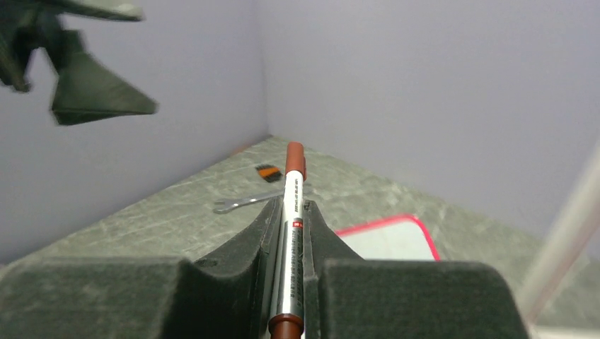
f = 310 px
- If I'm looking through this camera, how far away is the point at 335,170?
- 0.786m.
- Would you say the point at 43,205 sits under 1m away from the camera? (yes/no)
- Yes.
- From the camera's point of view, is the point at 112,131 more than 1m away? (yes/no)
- No.
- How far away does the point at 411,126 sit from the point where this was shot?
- 0.657m.
